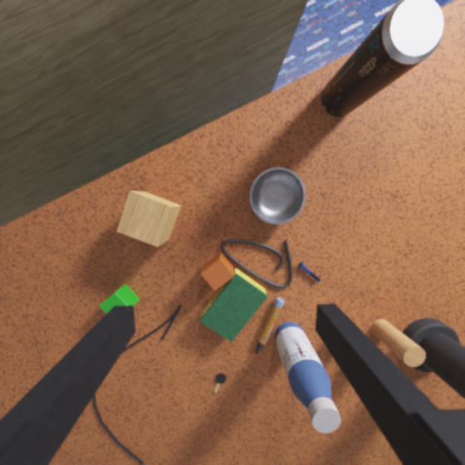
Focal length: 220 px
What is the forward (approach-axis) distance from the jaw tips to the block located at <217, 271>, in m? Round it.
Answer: Still 0.19 metres.
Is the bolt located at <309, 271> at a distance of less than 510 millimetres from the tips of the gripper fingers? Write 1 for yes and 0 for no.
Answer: 1
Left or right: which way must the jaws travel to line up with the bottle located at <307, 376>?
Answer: Looks like right.
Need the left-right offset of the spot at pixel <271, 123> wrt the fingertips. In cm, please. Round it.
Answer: 7 centimetres to the right, roughly.
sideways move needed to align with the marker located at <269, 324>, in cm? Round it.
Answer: 7 centimetres to the right or so.
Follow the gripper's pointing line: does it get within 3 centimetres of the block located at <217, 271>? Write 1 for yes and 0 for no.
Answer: 0
